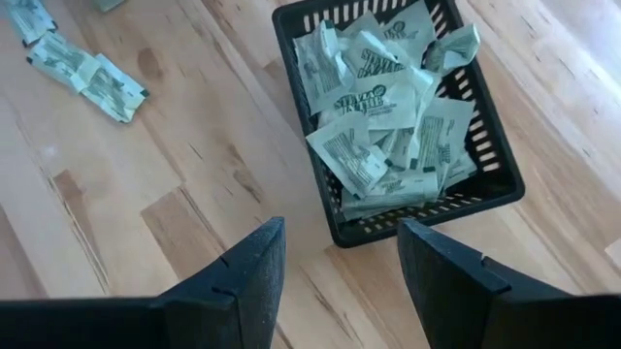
Prompt: How far am I from the tray at pixel 334,233, measured at the fingertips?
A. 2.8 inches
B. 1.0 inches
C. 4.7 inches
D. 1.6 inches
Response: A.

